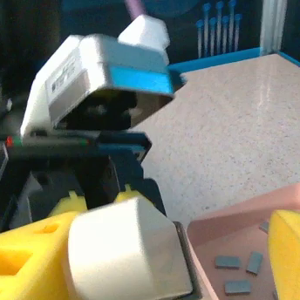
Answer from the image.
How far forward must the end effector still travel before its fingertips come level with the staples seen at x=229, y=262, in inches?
8 in more.
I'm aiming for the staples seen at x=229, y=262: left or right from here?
Going by the photo, right.
